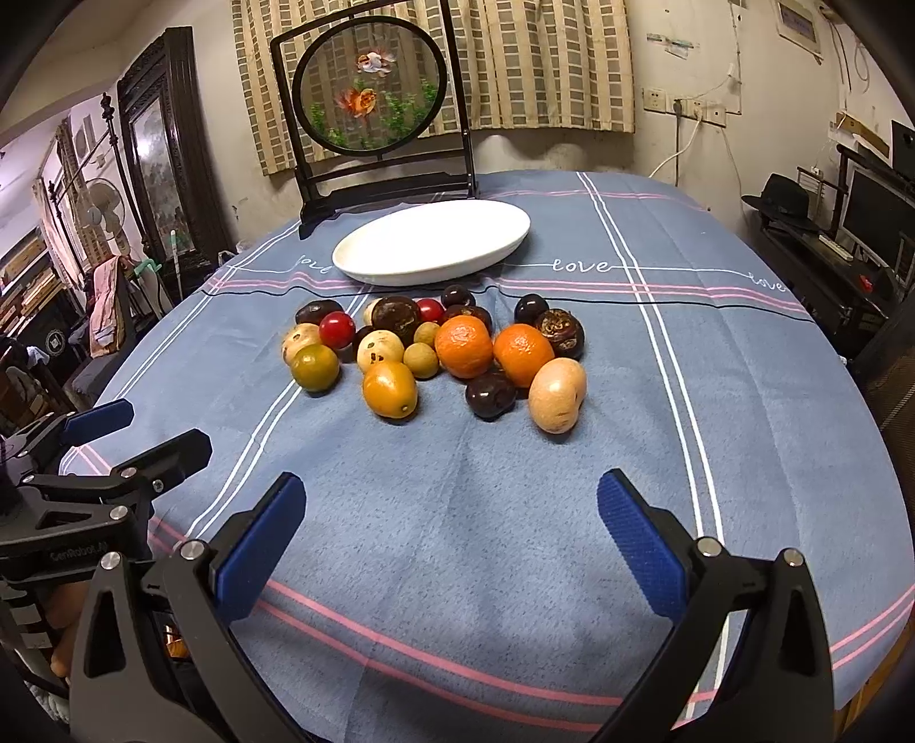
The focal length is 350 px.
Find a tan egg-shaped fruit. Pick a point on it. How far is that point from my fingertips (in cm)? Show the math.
Where the fingertips would meet: at (456, 469), depth ≈ 12.9 cm
Tan egg-shaped fruit: at (556, 395), depth ≈ 19.3 cm
Ahead = object depth − fingertip depth = 19.3 − 12.9 = 6.4 cm
Right of the fingertips ≈ 5.7 cm
Down from the fingertips ≈ -2.4 cm
Straight-line distance = √(ahead² + right² + down²) = √(6.4² + 5.7² + (-2.4)²) = 8.9 cm
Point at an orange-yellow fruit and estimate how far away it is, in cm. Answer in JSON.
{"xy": [389, 389], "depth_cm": 22.6}
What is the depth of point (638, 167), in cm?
97.3
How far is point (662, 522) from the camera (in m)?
0.072
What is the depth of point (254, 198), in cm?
134.3
